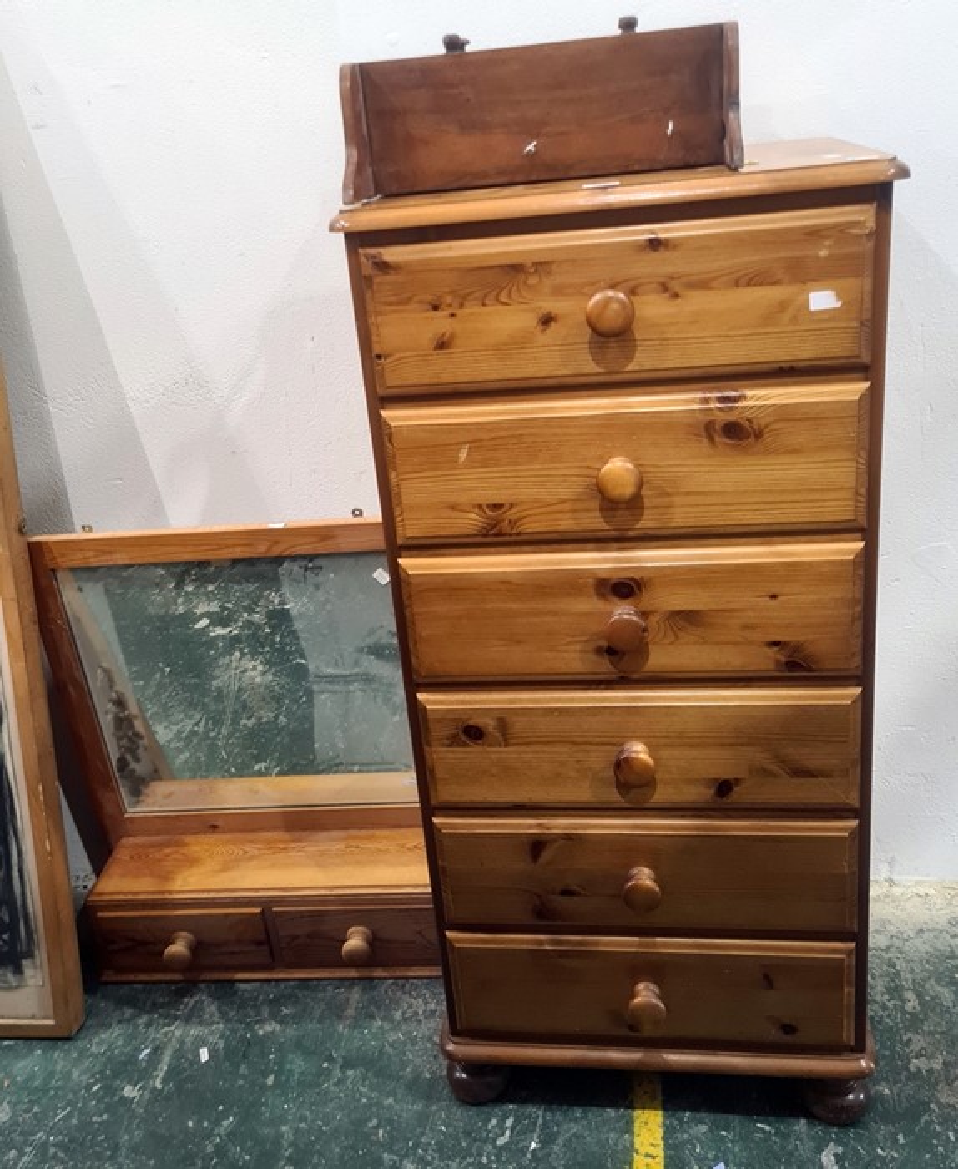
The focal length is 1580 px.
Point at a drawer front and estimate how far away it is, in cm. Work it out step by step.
Pixel: (621, 296)
Edge pixels: (371, 321), (867, 281)
Span in pixels = √((867 − 371)² + (321 − 281)²) = 498 px
Physical span ≈ 51.2 cm
Distance from the camera = focal length × physical span ÷ span in pixels = 1580 × 51.2 ÷ 498 = 162.4 cm
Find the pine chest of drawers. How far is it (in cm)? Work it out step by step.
Pixel: (641, 602)
Edge pixels: (621, 181), (661, 1069)
Span in pixels = √((661 − 621)² + (1069 − 181)²) = 889 px
Physical span ≈ 97.9 cm
Distance from the camera = focal length × physical span ÷ span in pixels = 1580 × 97.9 ÷ 889 = 174.0 cm
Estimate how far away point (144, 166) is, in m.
2.095
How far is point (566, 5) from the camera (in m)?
1.955
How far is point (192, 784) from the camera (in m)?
2.398
